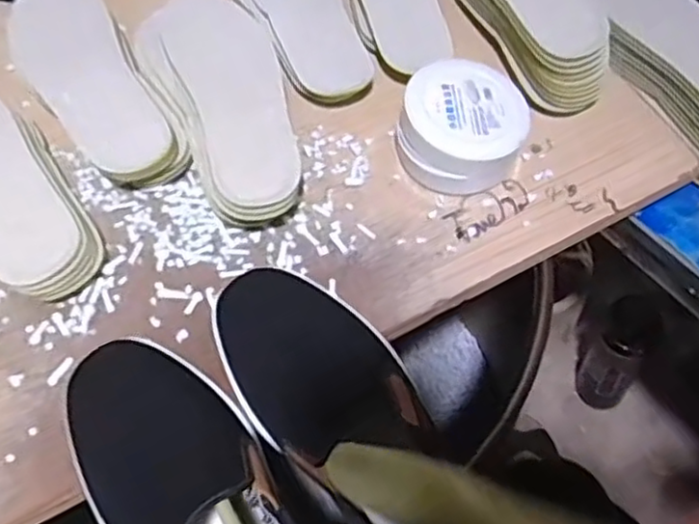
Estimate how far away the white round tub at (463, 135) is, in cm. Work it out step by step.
Edge pixels: (461, 58), (461, 196)
Physical span ≈ 11.3 cm
Apparent span = 196 − 58 = 138 px
Focal length ≈ 680 px
Distance = focal length × physical span / apparent span = 680 × 11.3 / 138 = 55.7 cm
